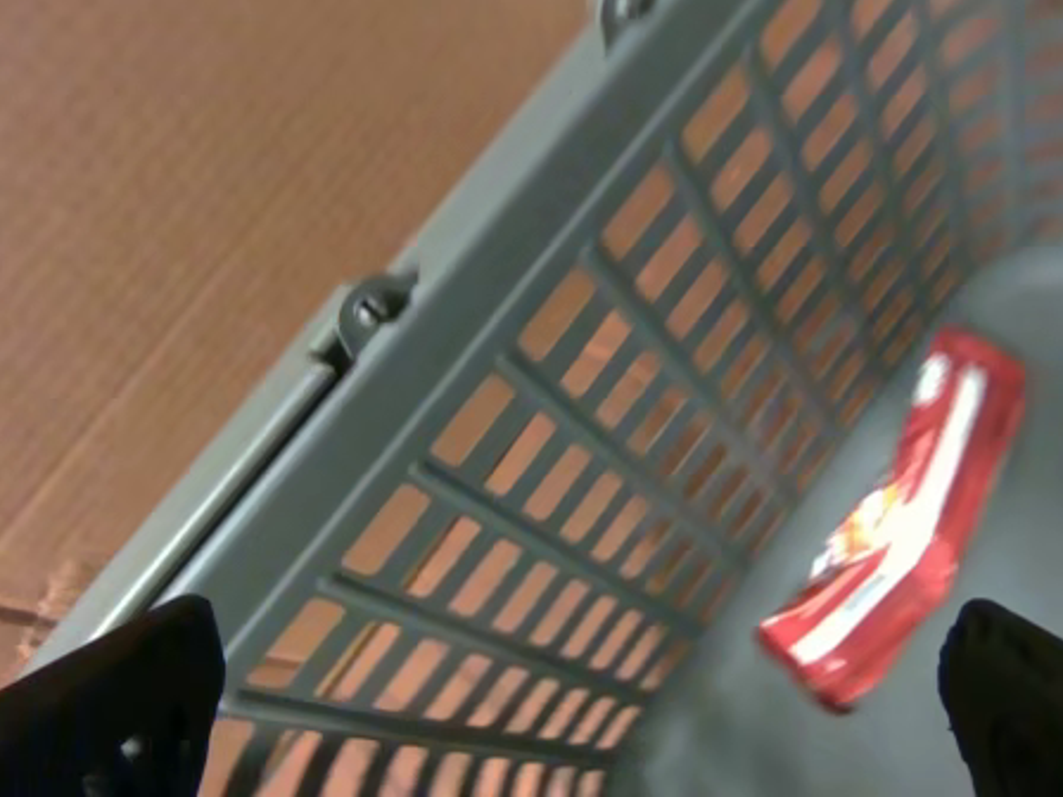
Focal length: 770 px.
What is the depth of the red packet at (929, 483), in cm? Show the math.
Physical size ~ 16.4 cm
Edges: (807, 685), (1007, 357)
Size in pixels = sqrt((1007 - 807)**2 + (685 - 357)**2) = 384 px
Depth = focal length * physical size / size in pixels = 770 * 16.4 / 384 = 32.9 cm
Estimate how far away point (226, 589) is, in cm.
17.0
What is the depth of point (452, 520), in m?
0.21
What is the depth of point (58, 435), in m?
0.31
